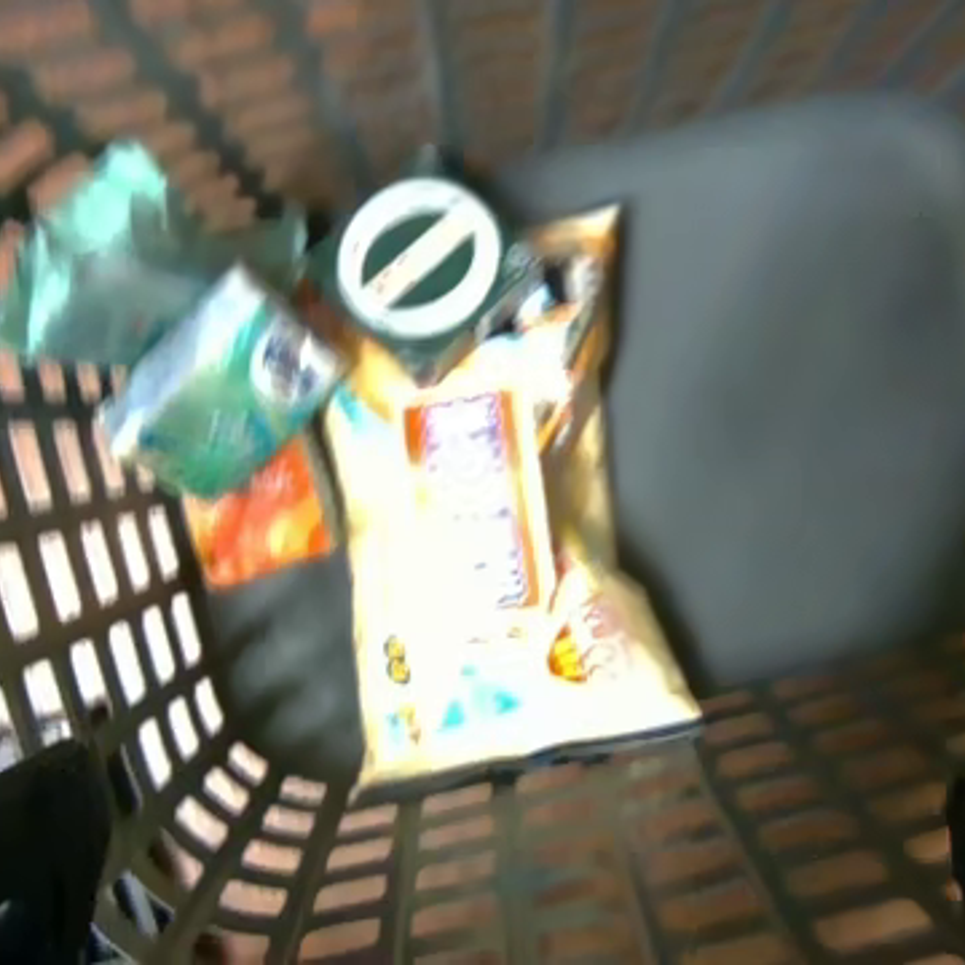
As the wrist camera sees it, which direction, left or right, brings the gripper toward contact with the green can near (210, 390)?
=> Left.
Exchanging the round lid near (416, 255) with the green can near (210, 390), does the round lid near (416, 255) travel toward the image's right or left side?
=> Left.
